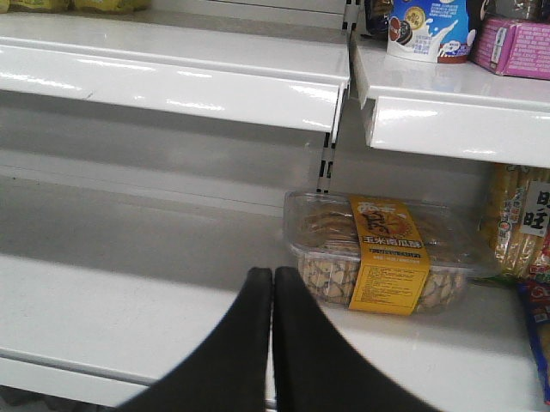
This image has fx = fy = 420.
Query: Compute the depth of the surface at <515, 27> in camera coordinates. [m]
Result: The depth is 0.290 m.
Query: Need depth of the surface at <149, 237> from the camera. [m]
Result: Looks like 0.616 m.
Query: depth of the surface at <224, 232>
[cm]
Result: I'd estimate 64.4 cm.
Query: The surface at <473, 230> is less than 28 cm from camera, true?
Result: No.
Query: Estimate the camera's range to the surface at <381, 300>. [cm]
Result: About 49.0 cm from the camera.
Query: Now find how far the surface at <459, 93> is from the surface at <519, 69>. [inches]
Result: The distance is about 3.9 in.
